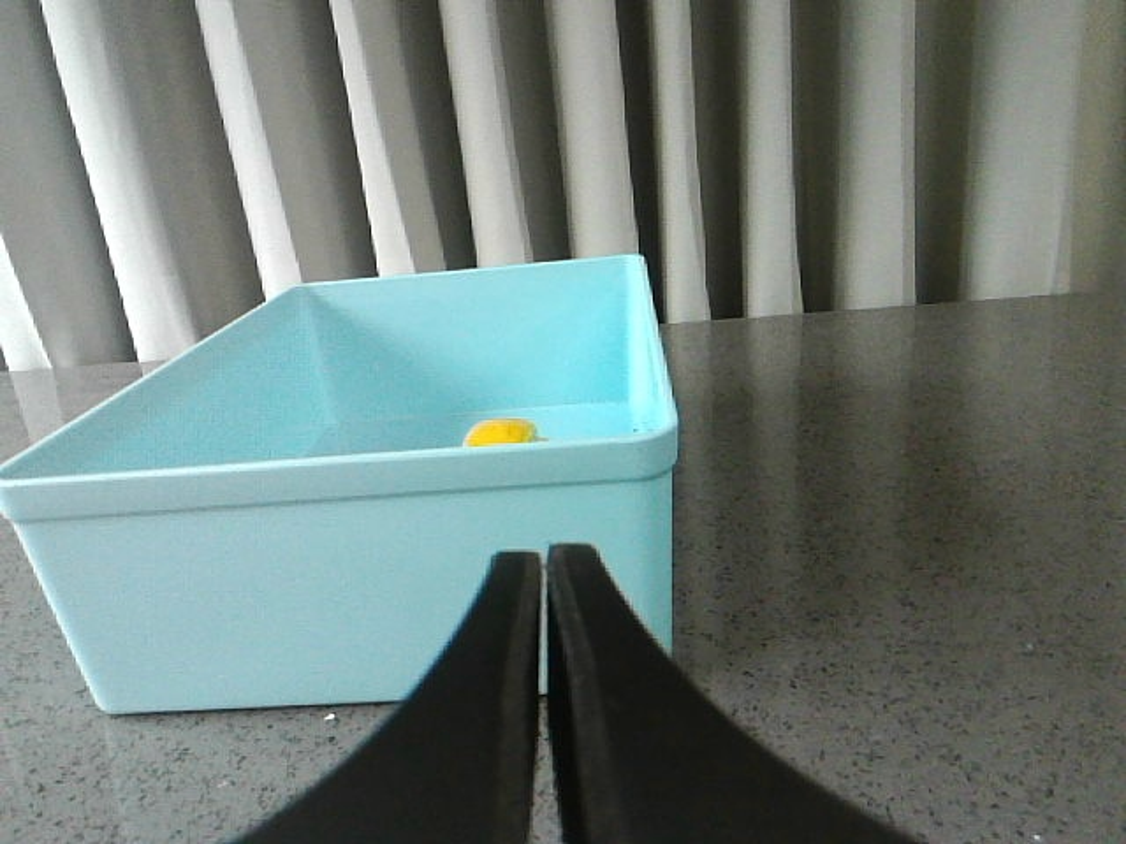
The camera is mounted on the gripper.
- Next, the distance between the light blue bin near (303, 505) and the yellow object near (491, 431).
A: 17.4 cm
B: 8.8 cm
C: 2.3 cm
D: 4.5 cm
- A
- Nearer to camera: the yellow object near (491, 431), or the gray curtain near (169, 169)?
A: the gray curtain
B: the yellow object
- B
